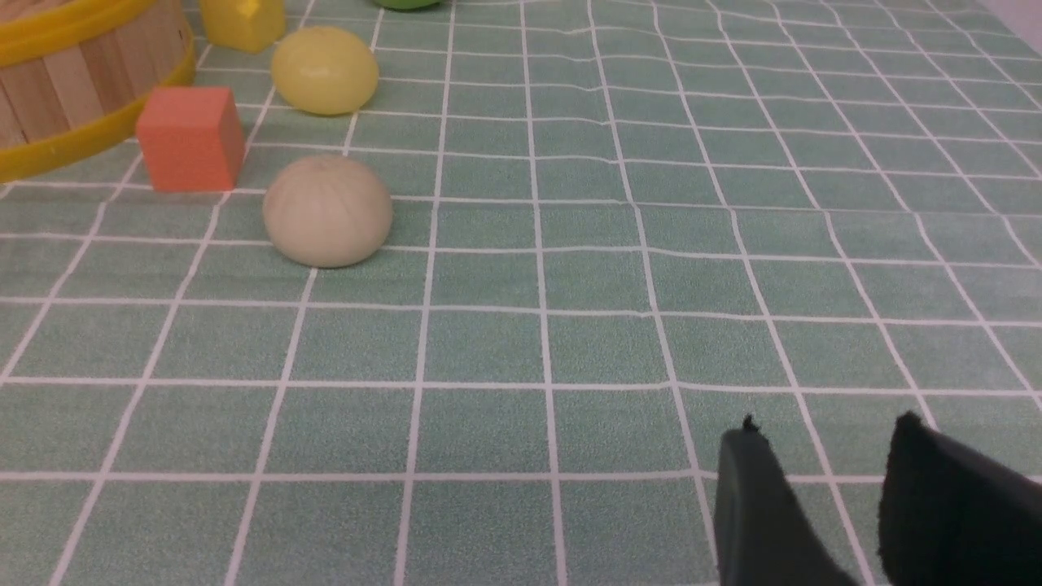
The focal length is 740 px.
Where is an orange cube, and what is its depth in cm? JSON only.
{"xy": [190, 129], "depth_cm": 32.9}
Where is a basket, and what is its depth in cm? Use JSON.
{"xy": [92, 51], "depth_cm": 34.4}
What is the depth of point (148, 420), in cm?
25.4
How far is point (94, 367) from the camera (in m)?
0.270
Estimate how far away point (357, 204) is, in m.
0.304
